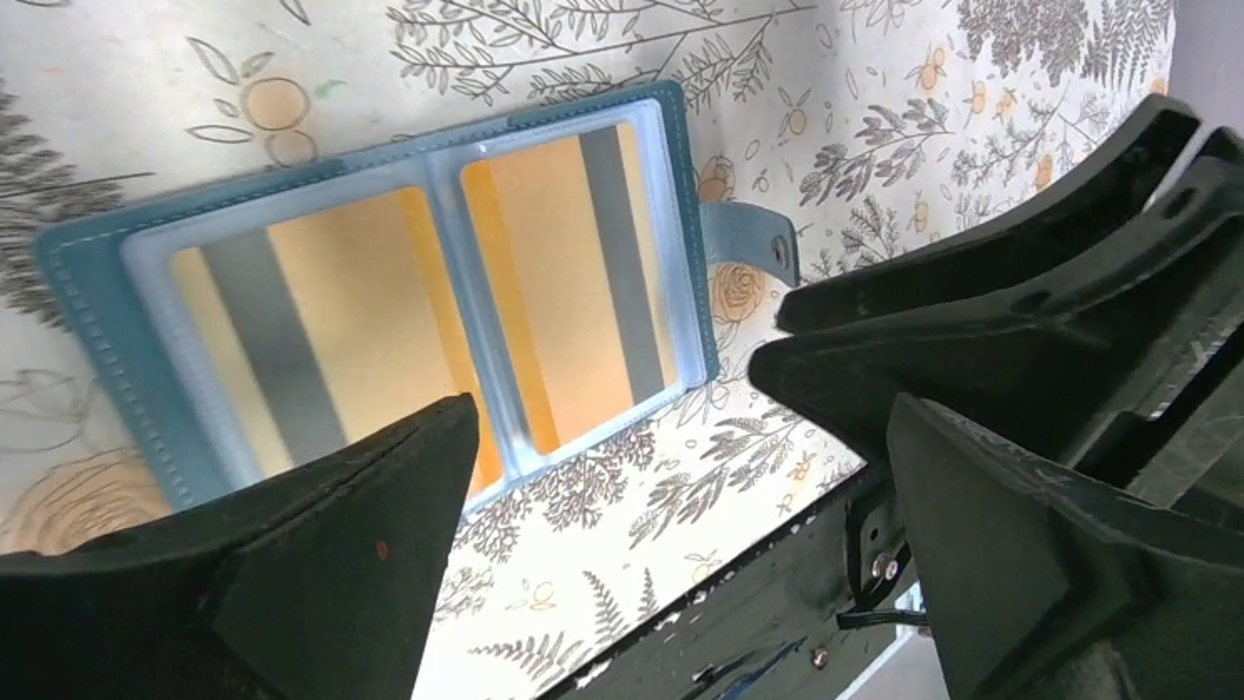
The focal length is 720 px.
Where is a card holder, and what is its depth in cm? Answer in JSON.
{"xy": [470, 259], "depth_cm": 18.6}
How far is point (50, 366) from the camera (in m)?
0.140
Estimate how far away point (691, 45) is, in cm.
22.8
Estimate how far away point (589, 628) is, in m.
0.251
